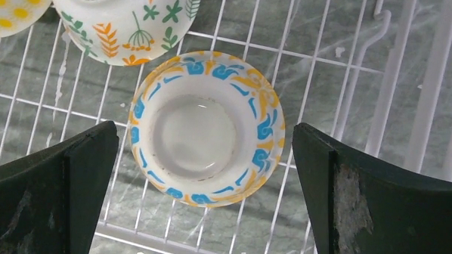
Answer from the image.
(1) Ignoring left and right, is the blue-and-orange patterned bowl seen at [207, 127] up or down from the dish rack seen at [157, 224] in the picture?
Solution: up
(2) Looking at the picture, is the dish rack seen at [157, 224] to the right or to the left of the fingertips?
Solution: left
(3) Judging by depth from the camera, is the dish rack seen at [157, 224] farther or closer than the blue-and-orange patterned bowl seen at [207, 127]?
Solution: farther
